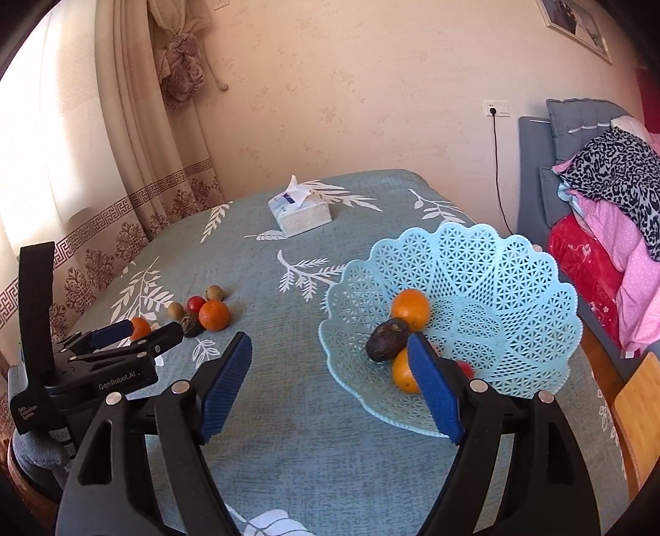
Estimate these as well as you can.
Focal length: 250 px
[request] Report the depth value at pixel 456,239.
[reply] about 247 mm
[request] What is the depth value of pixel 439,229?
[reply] about 254 mm
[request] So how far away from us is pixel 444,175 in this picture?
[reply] about 1166 mm
